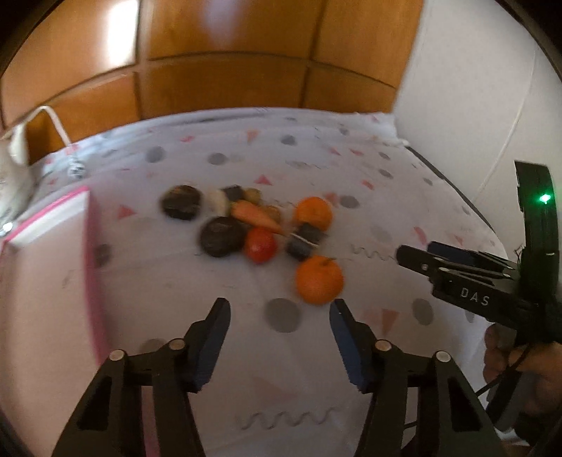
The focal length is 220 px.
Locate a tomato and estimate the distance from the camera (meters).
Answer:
[260,245], 0.182 meters

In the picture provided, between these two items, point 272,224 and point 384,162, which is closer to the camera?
point 272,224

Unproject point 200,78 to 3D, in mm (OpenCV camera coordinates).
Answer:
(-164, -344, 327)

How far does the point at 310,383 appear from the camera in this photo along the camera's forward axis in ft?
0.425

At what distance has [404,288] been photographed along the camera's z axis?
19.7cm

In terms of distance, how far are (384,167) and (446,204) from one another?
0.525ft

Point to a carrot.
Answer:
[255,214]

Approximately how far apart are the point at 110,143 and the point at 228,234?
14.40 inches

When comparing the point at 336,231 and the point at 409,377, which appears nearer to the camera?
the point at 409,377

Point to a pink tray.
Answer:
(46,281)

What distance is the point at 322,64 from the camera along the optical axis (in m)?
0.393

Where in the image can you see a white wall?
(474,88)

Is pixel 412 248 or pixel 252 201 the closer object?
pixel 412 248

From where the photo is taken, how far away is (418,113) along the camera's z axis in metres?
0.508

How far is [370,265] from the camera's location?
21.2cm

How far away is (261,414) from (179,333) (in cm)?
8.3

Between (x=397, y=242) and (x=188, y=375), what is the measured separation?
262 mm

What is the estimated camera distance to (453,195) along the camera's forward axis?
1.284 ft

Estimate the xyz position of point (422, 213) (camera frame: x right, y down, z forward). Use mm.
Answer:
(240, -52, 300)

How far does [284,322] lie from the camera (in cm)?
16.0

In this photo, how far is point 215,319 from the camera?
92 mm
